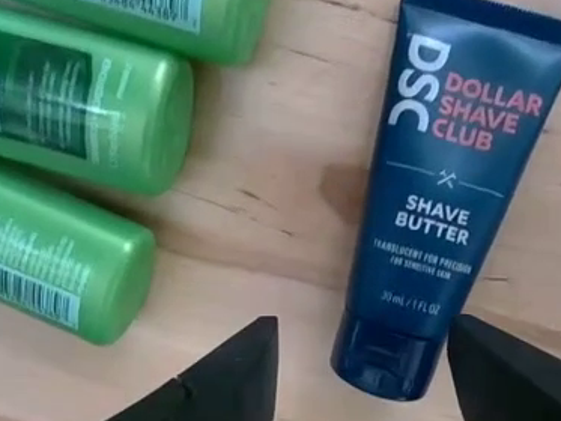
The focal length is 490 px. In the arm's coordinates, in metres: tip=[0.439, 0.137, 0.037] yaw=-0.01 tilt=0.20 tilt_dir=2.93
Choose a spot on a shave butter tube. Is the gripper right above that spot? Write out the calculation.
Shave butter tube: pixel (485, 53)
Spot straight below the gripper: (379, 308)
Offset right in the picture ≈ 0.020 m
Offset up in the picture ≈ 0.059 m
Picture right, in the arm's axes = (cos(yaw), sin(yaw)) = (cos(-0.01), sin(-0.01)) = (1.000, -0.010)
Picture up, in the arm's axes = (-sin(yaw), cos(yaw)) = (0.010, 1.000)
Move = offset right × picture right + offset up × picture up = 0.020 × (1.000, -0.010) + 0.059 × (0.010, 1.000) = (0.021, 0.059) m
Goal = tip + move = (0.439, 0.137) + (0.021, 0.059) = (0.460, 0.196) m
Length of the move = √(0.021² + 0.059²) = 0.063 m
Lined up (within 0.02 m)? 0.063 ≥ 0.02, so no
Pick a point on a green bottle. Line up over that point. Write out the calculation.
Green bottle: pixel (56, 96)
Spot straight below the gripper: (379, 308)
Offset right in the picture ≈ -0.080 m
Offset up in the picture ≈ 0.049 m
Picture right, in the arm's axes = (cos(yaw), sin(yaw)) = (cos(-0.01), sin(-0.01)) = (1.000, -0.010)
Picture up, in the arm's axes = (-sin(yaw), cos(yaw)) = (0.010, 1.000)
Move = offset right × picture right + offset up × picture up = -0.080 × (1.000, -0.010) + 0.049 × (0.010, 1.000) = (-0.080, 0.050) m
Goal = tip + move = (0.439, 0.137) + (-0.080, 0.050) = (0.359, 0.187) m
Length of the move = √((-0.080)² + 0.050²) = 0.094 m
Lined up already (within 0.02 m)? 0.094 ≥ 0.02, so no
